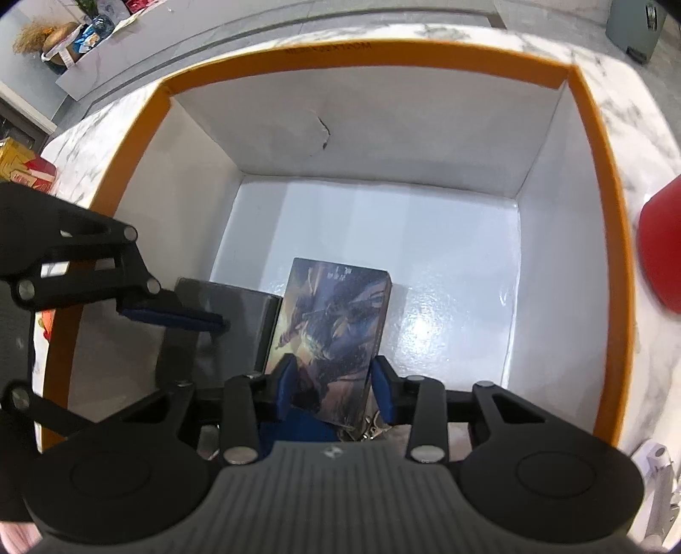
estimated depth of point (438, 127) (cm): 14.0
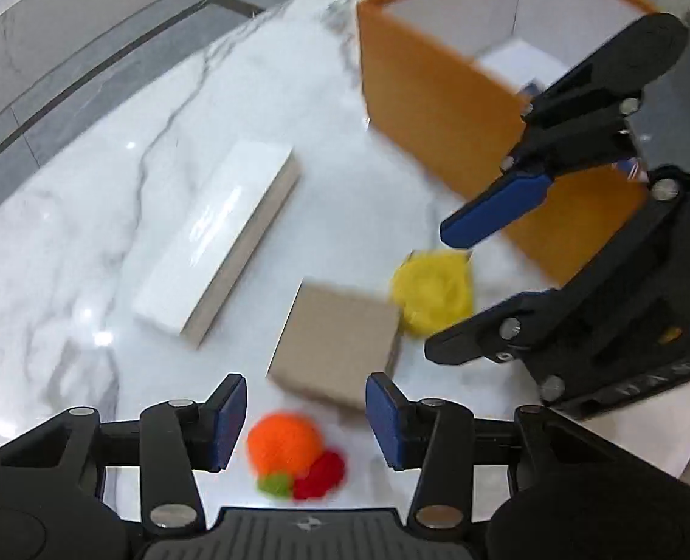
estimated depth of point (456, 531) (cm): 5.8
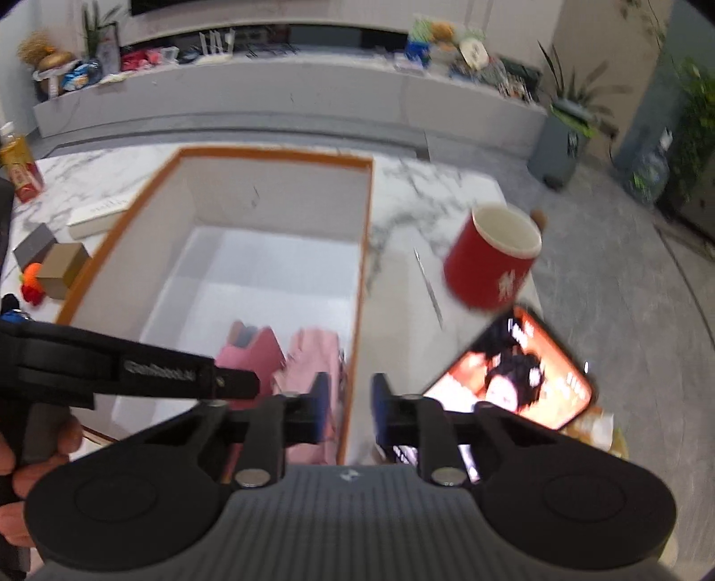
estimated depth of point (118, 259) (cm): 24.1
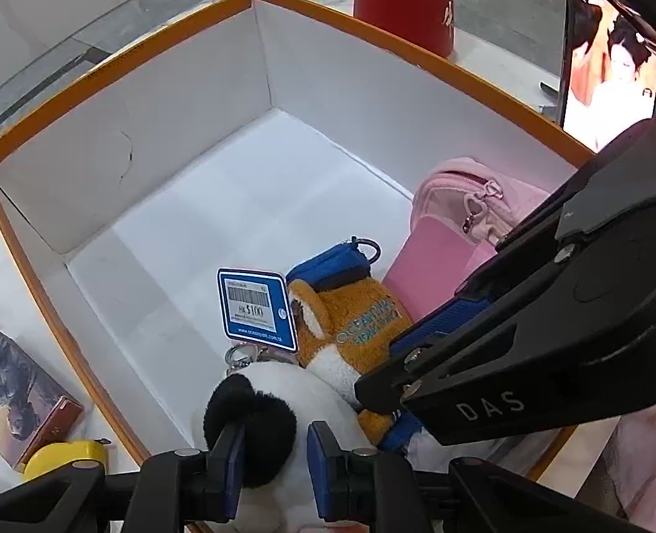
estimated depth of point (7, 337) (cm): 24.6
